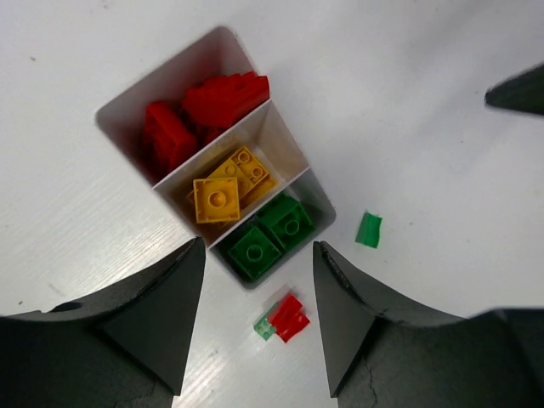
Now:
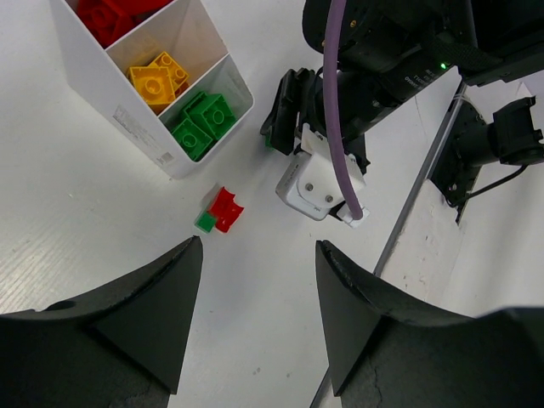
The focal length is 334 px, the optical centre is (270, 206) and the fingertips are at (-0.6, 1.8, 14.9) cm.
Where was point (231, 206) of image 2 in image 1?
[297, 316]
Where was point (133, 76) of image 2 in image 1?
[195, 190]
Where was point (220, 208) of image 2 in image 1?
[284, 316]
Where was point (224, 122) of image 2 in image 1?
[298, 233]
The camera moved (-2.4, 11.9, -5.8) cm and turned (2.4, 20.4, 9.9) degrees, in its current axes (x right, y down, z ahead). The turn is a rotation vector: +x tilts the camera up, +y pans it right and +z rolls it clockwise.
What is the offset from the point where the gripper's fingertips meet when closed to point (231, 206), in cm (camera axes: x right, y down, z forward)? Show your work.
Match in image 1: (297, 316)
Lens distortion: small
Without the rotation = (297, 316) rotated by (-2.4, -20.4, -9.9) degrees = (197, 339)
Disparity in y = 339 - 206 = 133 px
Pixels from centre = 339 - 206 = 133 px
Depth = (focal length * move down - pixels from centre * move ahead) / disparity = (334 * 11.9 - 133 * (-5.8)) / 133 = (3974.6 - (-771.4)) / 133 = 4746 / 133 = 35.7 cm
Right of the camera = (x - centre x) * depth / focal length = (231 - 270) * 35.7 / 334 = -4.2 cm
Down from the camera = (y - centre y) * depth / focal length = (206 - 206) * 35.7 / 334 = 0.0 cm
Offset = (right, down, depth) - fingertips = (-4.2, 0.0, 35.7) - (-0.6, 1.8, 14.9) = (-3.6, -1.8, 20.8) cm
Would closing now pinch that exact spot? no
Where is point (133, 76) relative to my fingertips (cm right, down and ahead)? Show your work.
Match in image 1: (195, 190)
Lens distortion: small
Without the rotation = (195, 190) rotated by (-2.4, -20.4, -9.9) degrees = (53, 229)
Disparity in y = 229 - 76 = 153 px
Pixels from centre = 229 - 206 = 23 px
Depth = (focal length * move down - pixels from centre * move ahead) / disparity = (334 * 11.9 - 23 * (-5.8)) / 153 = (3974.6 - (-133.4)) / 153 = 4108 / 153 = 26.8 cm
Right of the camera: about -11.2 cm
Down from the camera: about -10.6 cm
Offset = (right, down, depth) - fingertips = (-11.2, -10.6, 26.8) - (-0.6, 1.8, 14.9) = (-10.6, -12.4, 11.9) cm
Would closing now pinch that exact spot? no
